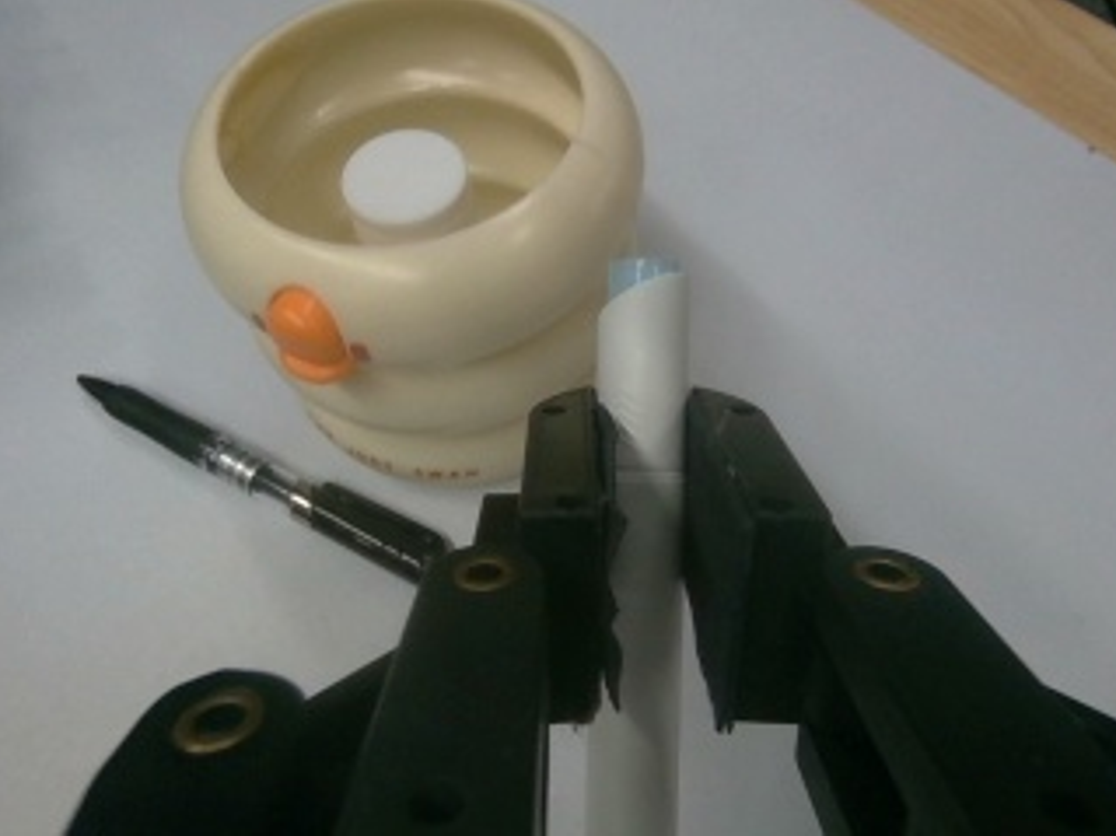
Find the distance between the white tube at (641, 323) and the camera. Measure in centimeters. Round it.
Looks like 9 cm.

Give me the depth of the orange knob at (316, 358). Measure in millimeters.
Approximately 150 mm.

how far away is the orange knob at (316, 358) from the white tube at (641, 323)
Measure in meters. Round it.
Looks like 0.08 m.

